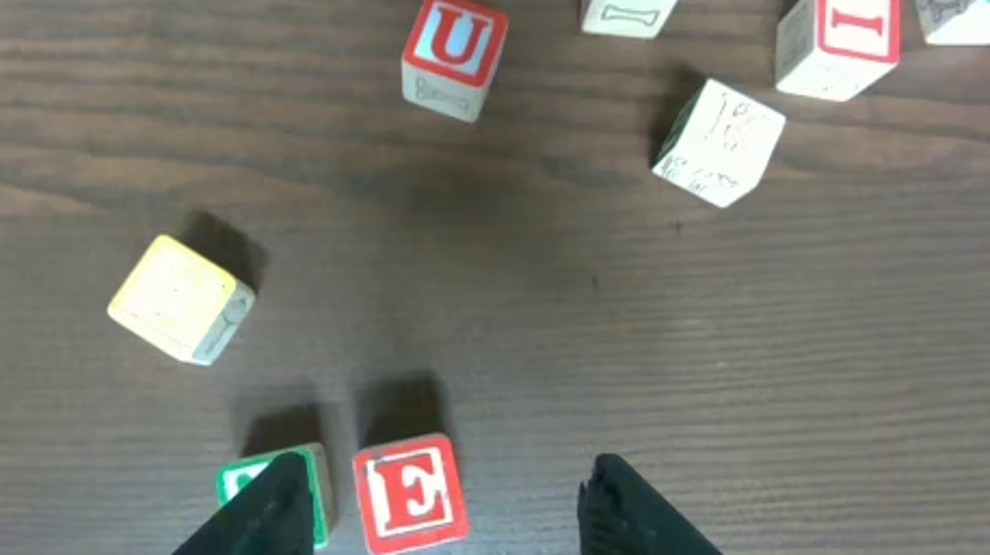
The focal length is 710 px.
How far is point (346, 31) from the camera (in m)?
0.273
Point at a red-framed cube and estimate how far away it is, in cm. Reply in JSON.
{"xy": [416, 519], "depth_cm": 20.6}
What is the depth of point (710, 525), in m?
0.237
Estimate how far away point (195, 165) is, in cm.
25.8
